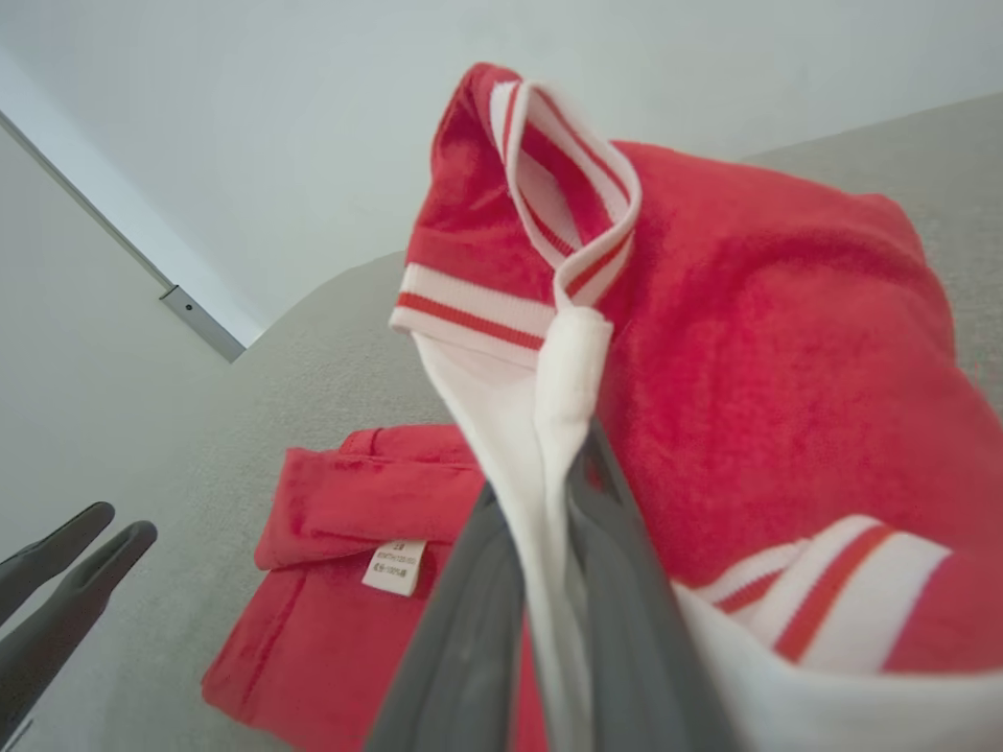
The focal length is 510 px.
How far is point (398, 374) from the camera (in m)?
0.336
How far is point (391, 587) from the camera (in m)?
0.186
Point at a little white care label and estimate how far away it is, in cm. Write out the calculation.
Location: (394, 565)
Edge pixels: (387, 590), (401, 540)
Span in pixels = sqrt((401 - 387)^2 + (590 - 540)^2) = 52 px
Actual span ≈ 1.8 cm
Depth = focal length * actual span / span in pixels = 510 * 1.8 / 52 = 17.7 cm
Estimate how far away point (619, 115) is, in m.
0.542
